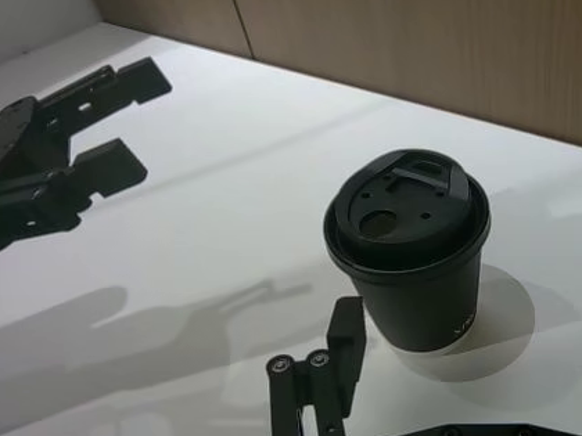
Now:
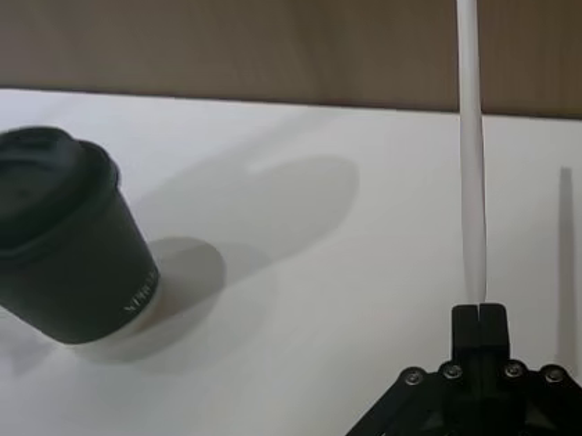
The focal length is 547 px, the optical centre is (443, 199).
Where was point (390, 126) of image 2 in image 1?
out of view
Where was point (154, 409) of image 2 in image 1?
out of view
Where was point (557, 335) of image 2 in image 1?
out of view
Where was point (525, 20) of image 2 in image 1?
out of view
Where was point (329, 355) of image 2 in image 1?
out of view
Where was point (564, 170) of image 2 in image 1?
out of view
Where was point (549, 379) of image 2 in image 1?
on the gripper
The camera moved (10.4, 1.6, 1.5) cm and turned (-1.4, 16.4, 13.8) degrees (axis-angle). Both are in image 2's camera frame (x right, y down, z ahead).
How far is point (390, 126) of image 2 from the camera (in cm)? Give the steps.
Same point in image 1: out of view, so can't triangulate
Estimated depth ~ 40.8 cm
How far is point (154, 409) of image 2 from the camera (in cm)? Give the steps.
Same point in image 1: out of view, so can't triangulate
Estimated depth ~ 26.9 cm
